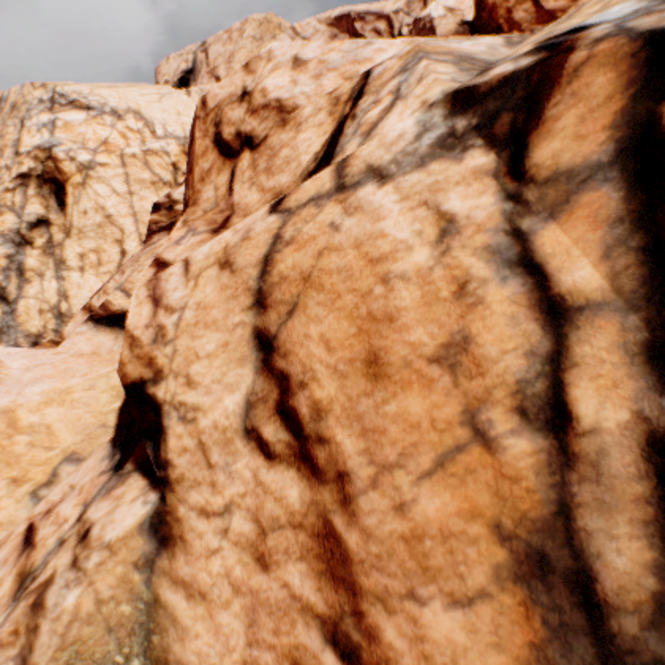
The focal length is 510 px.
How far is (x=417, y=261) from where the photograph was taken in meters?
4.39

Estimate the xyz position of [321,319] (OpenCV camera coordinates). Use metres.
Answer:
(-0.12, -0.14, 4.82)

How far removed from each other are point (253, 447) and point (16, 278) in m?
18.0

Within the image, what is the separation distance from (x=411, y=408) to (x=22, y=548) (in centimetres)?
530

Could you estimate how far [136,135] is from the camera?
19773 millimetres

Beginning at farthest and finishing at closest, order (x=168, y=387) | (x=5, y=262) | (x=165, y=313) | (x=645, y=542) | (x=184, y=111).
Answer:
1. (x=184, y=111)
2. (x=5, y=262)
3. (x=165, y=313)
4. (x=168, y=387)
5. (x=645, y=542)

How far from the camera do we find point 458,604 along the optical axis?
3862 millimetres

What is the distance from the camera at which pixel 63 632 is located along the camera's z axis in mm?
5106

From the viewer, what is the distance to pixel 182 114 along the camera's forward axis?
2137 cm

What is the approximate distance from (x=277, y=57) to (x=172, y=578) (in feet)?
23.8

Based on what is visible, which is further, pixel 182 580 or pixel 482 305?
pixel 182 580

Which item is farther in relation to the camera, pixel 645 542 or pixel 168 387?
pixel 168 387

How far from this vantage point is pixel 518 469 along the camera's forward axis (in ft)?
12.0

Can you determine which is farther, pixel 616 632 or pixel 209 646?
pixel 209 646

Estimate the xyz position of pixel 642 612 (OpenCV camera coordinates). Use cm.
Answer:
(176, 157, 321)

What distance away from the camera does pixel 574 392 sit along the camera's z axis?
139 inches

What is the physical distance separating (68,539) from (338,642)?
3.26 metres

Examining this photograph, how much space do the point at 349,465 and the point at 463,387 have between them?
124 centimetres

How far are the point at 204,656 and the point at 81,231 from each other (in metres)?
17.9

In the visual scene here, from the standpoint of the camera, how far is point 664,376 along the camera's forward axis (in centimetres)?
332

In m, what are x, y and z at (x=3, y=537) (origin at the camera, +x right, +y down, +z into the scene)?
(-4.58, 2.83, 7.07)

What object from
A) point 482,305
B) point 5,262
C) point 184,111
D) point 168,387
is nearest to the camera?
point 482,305

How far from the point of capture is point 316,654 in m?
4.59
